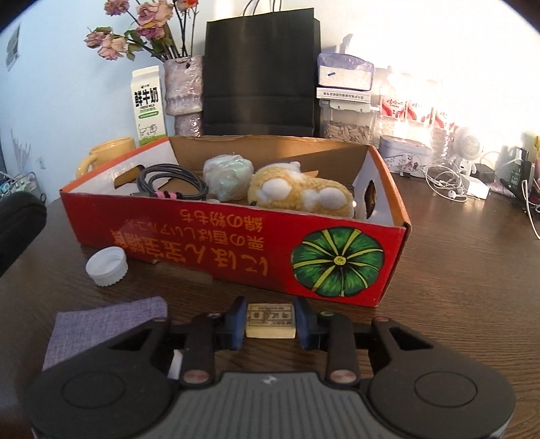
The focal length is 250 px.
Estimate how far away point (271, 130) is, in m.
0.495
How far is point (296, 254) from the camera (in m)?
0.160
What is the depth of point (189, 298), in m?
0.181
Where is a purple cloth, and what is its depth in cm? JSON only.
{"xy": [101, 324], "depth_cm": 13.7}
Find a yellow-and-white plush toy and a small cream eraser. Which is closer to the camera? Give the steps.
Yellow-and-white plush toy: at (300, 194), depth ≈ 22.3 cm
Small cream eraser: at (271, 320), depth ≈ 14.7 cm
Compare the depths: 14.7 < 22.3
Closer to the camera: small cream eraser
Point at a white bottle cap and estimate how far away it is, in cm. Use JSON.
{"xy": [106, 261], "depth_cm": 19.1}
